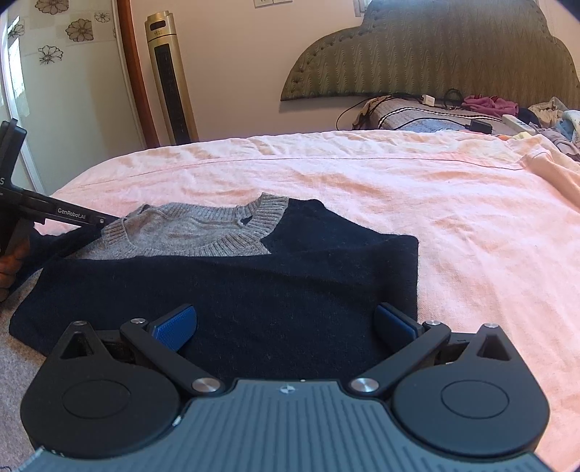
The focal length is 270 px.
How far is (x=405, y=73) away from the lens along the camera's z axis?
91.7cm

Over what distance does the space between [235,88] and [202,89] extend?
0.542ft

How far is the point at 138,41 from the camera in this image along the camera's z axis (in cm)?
95.5

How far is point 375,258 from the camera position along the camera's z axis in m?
0.162

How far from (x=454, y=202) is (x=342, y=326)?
0.183 metres

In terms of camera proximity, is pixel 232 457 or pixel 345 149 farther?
pixel 345 149

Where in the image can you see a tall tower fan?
(170, 80)

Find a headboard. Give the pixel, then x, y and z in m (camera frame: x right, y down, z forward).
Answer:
[435,54], at (0.653, -0.819, 0.828)

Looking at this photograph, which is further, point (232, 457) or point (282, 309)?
point (282, 309)

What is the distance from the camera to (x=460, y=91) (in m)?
0.899

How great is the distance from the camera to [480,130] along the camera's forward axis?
543 millimetres

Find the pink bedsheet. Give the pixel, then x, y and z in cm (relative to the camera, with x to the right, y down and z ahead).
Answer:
(398, 188), at (11.4, -5.4, 25.3)

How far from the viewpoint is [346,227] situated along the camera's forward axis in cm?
20.4

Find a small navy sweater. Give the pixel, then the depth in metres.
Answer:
[275, 282], 0.154 metres

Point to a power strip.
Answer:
[514, 123]

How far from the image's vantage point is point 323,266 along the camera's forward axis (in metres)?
0.163

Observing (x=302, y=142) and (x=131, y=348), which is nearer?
(x=131, y=348)

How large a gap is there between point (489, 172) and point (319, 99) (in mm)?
978

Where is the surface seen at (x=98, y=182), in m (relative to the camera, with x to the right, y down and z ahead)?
(-0.381, -0.123, 0.444)

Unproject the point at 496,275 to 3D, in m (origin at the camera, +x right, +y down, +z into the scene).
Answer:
(0.143, 0.023, 0.142)

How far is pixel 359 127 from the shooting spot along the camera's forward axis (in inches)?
38.30

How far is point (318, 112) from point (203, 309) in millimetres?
1167
